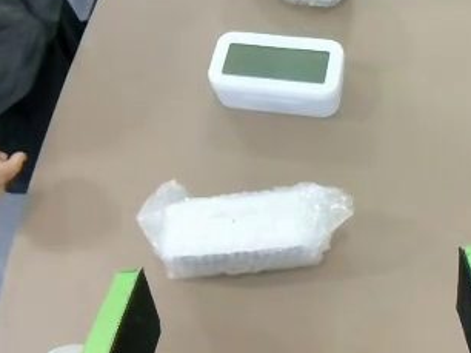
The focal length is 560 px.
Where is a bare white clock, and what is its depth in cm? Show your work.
Pixel: (279, 71)
Edge pixels: (210, 68), (342, 80)
Span in pixels = √((342 - 210)² + (80 - 68)²) = 133 px
Physical span ≈ 13.7 cm
Depth = focal length × physical span / span in pixels = 560 × 13.7 / 133 = 57.7 cm
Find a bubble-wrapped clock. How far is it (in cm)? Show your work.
Pixel: (245, 230)
Edge pixels: (142, 229), (336, 229)
Span in pixels = 336 - 142 = 194 px
Physical span ≈ 16.5 cm
Depth = focal length × physical span / span in pixels = 560 × 16.5 / 194 = 47.6 cm
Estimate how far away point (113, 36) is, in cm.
67.0
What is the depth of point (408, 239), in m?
0.523
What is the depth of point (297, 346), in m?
0.485
